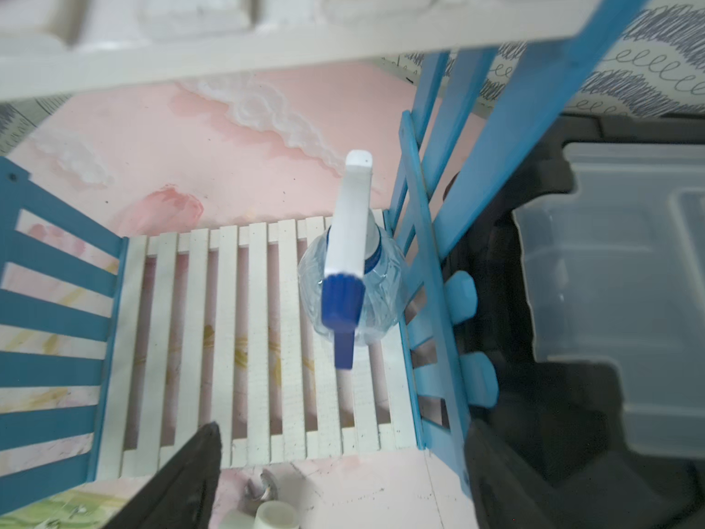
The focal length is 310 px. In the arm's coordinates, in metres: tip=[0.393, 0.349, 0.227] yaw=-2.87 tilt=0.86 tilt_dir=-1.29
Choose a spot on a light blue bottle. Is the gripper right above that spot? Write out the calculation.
Light blue bottle: pixel (350, 267)
Going straight down, the gripper lands at: (342, 416)
Offset right in the picture ~ 0.004 m
Offset up in the picture ~ 0.050 m
Picture right, in the arm's axes = (cos(yaw), sin(yaw)) = (cos(-2.87), sin(-2.87)) = (-0.963, -0.268)
Picture up, in the arm's axes = (-sin(yaw), cos(yaw)) = (0.268, -0.963)
Move = offset right * picture right + offset up * picture up = 0.004 * (-0.963, -0.268) + 0.050 * (0.268, -0.963) = (0.010, -0.049) m
Target = tip + move = (0.393, 0.349) + (0.010, -0.049) = (0.403, 0.300) m
Length of the move = sqrt(0.010**2 + (-0.049)**2) = 0.050 m
Lined up (within 0.02 m)? 0.050 >= 0.02, so no
